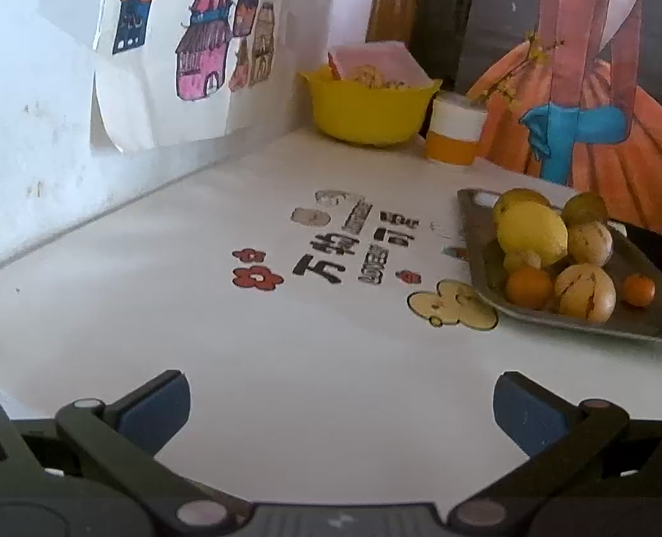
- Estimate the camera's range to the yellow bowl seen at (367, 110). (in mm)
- I'd estimate 624 mm.
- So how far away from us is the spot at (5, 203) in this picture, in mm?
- Around 226 mm.
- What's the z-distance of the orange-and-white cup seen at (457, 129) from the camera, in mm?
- Roughly 643 mm.
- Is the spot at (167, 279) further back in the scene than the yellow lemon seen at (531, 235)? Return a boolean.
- False
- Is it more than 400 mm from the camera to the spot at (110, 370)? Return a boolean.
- False
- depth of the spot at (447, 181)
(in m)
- The camera is 0.590 m from the spot at (447, 181).
